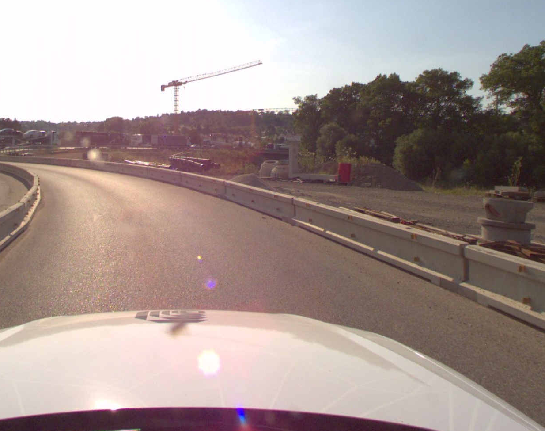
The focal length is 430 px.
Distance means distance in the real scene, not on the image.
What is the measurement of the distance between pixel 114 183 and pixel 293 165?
1044 centimetres

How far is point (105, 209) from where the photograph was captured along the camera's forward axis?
1022 centimetres

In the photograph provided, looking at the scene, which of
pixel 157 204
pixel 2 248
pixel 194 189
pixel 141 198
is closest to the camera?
pixel 2 248

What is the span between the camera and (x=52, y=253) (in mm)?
6025

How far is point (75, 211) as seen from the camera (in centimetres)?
983

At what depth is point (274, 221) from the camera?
9.01 m

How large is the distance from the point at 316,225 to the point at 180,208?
150 inches

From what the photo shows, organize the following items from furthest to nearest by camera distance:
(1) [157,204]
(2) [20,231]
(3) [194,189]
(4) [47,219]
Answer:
(3) [194,189], (1) [157,204], (4) [47,219], (2) [20,231]

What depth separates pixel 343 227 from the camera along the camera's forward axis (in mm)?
7203

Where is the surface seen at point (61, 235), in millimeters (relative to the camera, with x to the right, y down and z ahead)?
(-3786, 414, 7224)

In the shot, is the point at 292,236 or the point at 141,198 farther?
the point at 141,198

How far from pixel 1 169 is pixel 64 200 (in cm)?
1614

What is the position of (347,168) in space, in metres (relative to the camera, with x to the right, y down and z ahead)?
(3.32, -2.24, 21.49)

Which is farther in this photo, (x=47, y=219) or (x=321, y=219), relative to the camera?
(x=47, y=219)

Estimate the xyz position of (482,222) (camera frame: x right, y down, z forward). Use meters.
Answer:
(2.89, 0.03, 7.22)

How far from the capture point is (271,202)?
972 centimetres

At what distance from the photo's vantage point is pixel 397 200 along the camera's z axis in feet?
46.1

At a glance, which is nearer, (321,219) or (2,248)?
(2,248)

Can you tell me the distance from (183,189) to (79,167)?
15652 mm

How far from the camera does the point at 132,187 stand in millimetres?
15223

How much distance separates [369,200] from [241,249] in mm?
8235

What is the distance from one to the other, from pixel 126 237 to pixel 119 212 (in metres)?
2.87

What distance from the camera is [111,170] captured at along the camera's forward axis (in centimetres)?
2285
